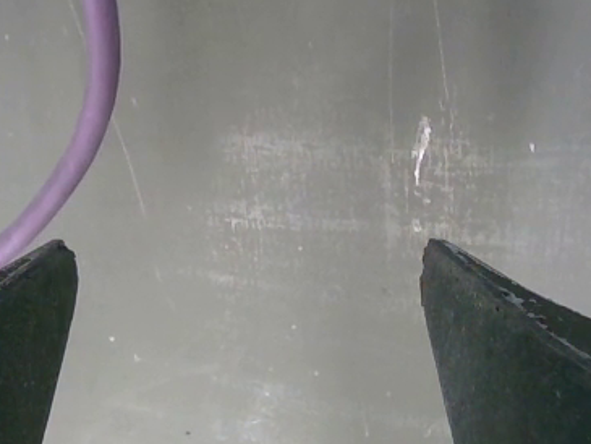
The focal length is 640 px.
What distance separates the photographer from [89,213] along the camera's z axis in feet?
1.019

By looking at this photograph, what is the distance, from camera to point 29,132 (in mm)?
308

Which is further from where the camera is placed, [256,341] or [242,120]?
[256,341]

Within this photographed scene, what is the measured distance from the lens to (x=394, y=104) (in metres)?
0.234

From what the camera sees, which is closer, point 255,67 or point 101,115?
point 255,67

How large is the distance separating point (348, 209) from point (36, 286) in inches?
6.10

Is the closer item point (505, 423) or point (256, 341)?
point (505, 423)

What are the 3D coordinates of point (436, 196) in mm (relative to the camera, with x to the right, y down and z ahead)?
(53, -10, 241)

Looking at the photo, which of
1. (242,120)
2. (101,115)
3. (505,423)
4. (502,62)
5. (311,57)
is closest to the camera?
(505,423)

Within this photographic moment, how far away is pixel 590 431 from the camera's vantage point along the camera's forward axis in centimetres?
7.9

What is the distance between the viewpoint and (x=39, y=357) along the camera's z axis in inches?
4.83

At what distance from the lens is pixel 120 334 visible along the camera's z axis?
332mm

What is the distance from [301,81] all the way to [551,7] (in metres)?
0.092

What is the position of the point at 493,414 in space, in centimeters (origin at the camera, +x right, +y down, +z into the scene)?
(3.3, 3.2, 11.0)

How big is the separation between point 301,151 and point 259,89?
0.030 metres

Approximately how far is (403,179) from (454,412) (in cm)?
12.6

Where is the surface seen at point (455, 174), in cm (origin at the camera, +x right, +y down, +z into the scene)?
(5.9, -1.8, 23.5)

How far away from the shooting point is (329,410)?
296 millimetres

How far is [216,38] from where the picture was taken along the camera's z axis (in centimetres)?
25.2

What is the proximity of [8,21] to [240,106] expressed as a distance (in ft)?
0.417

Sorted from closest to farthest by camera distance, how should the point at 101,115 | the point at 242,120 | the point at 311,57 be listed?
the point at 311,57
the point at 242,120
the point at 101,115

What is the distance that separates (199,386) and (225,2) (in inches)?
7.36

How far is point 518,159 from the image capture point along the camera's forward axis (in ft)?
0.738
